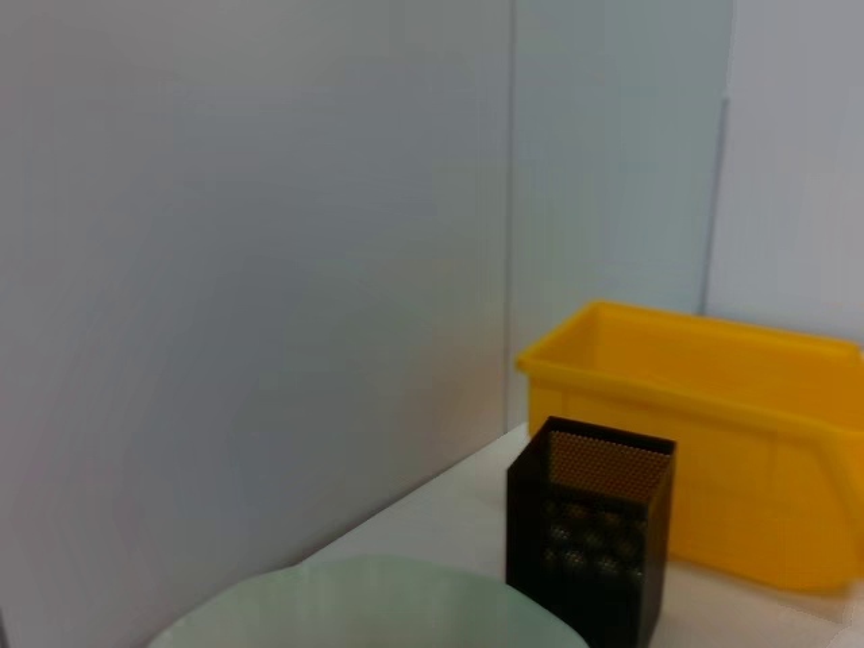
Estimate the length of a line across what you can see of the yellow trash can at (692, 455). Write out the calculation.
Real size ≈ 17.1 cm
Edges: (676, 554), (715, 320)
Size in pixels = √((715 − 676)² + (554 − 320)²) = 237 px
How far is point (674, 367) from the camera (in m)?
0.611
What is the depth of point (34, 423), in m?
0.381
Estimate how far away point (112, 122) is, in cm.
37.8
